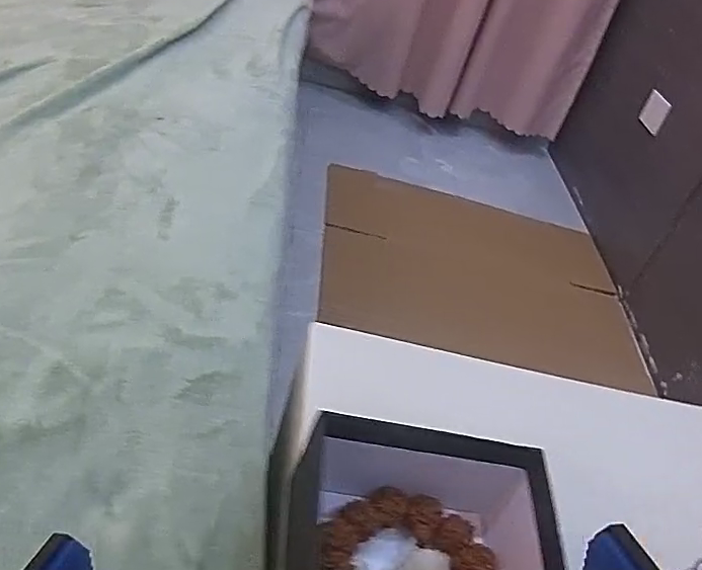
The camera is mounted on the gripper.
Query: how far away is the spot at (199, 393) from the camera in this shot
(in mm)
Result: 313 mm
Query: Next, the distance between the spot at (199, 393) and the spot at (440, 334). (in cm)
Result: 81.4 cm
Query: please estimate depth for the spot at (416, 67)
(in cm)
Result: 163.2 cm
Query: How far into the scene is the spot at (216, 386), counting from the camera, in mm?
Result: 320 mm
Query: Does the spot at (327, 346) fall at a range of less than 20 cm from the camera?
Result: No
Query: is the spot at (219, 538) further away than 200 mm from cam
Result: Yes
